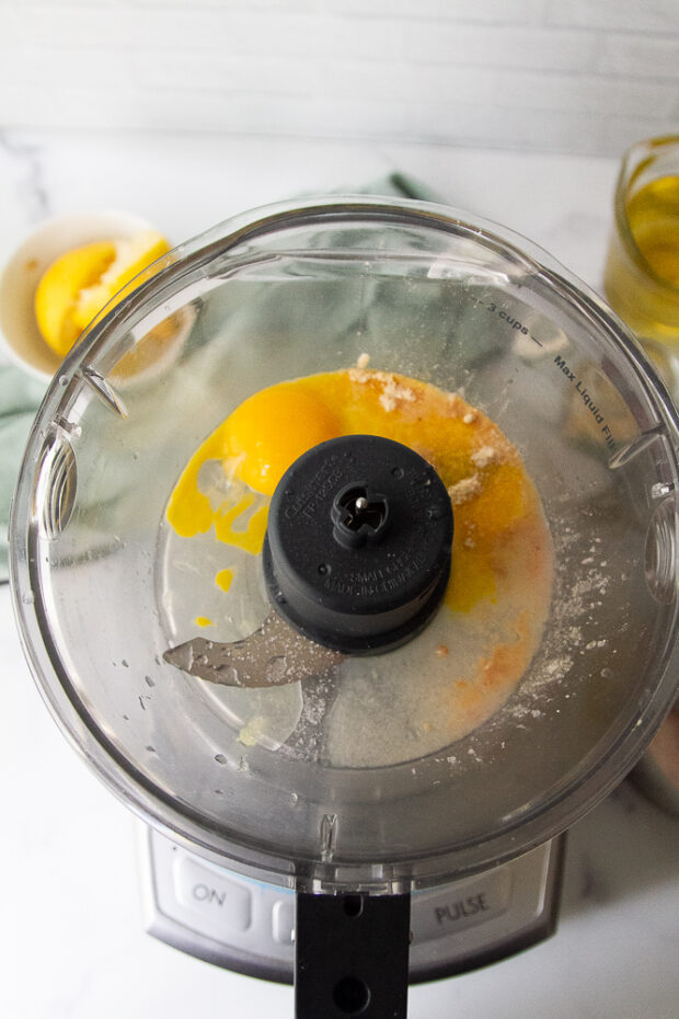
Side to side, the width of the metal blade located at 255,656 is about 2.6 cm.
From the lens, the squeezed lemon half located at 89,284 is about 63.1 cm away.
The true width of the black plastic hub located at 358,545 is 6.3 cm.
The estimate for the length of the squeezed lemon half located at 89,284 is 6.9 cm.
As for the on button located at 211,896 and the black plastic hub located at 358,545, the farther away is the on button.
The length of the metal blade located at 255,656 is about 6.7 cm.
